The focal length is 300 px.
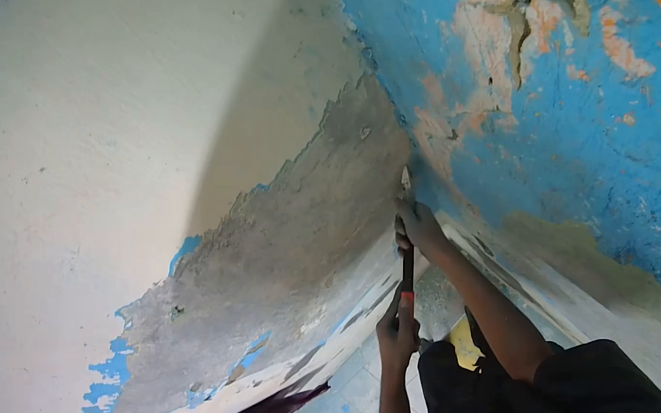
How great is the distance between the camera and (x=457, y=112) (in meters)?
0.222

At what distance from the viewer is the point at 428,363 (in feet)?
2.884

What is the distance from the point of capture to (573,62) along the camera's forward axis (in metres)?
0.080

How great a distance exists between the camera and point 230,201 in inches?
9.60

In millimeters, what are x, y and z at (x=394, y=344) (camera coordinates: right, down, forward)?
(100, 225, 438)

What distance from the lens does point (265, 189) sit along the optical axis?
0.267 m

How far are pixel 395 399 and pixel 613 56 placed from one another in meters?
0.522

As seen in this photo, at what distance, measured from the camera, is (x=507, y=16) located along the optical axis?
93mm

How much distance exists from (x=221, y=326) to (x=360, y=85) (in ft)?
1.103

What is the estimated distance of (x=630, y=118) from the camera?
71mm

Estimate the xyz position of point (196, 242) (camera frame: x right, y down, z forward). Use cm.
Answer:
(-11.7, 3.0, 23.9)

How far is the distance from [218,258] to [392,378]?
0.346m

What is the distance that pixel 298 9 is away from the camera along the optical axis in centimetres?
16.6

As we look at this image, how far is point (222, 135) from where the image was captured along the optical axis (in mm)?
195

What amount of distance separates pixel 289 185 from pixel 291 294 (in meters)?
0.238

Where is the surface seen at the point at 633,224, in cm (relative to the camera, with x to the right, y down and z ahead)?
(19.7, 0.9, 11.7)
